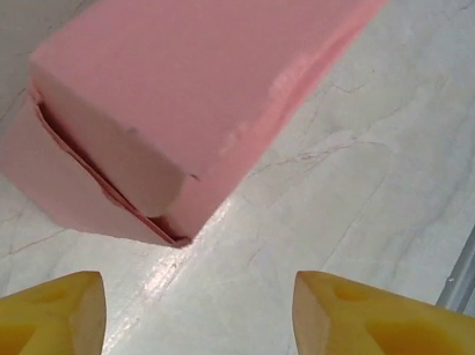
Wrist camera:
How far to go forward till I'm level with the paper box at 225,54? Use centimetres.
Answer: 2.0 cm
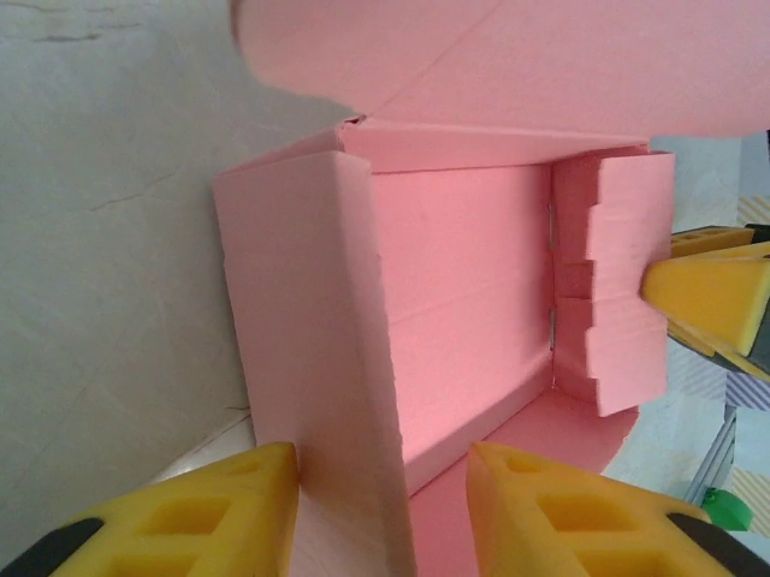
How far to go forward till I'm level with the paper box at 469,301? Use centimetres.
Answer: 7.3 cm
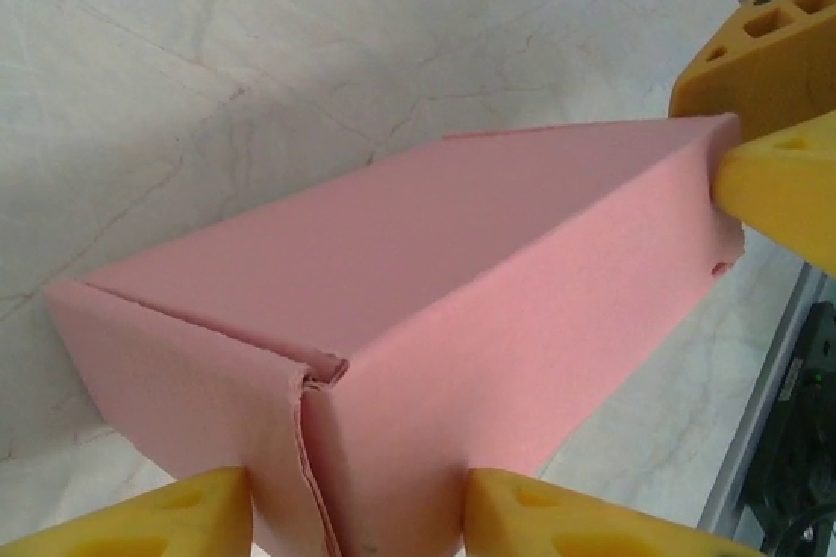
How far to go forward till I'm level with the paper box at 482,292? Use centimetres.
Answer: 1.2 cm
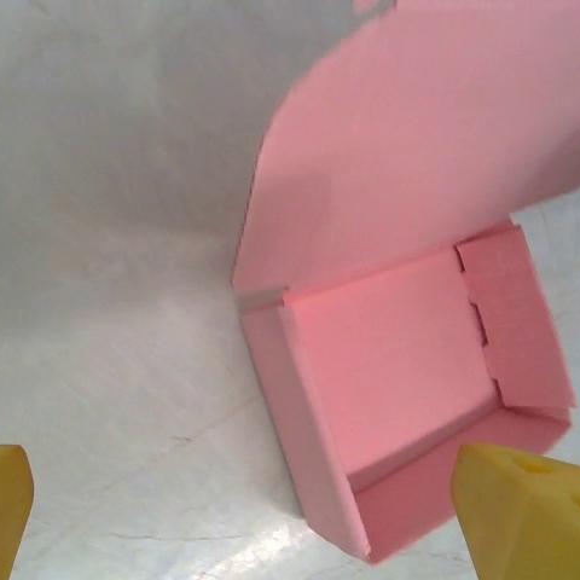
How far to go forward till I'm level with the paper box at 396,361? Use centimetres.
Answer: 14.1 cm
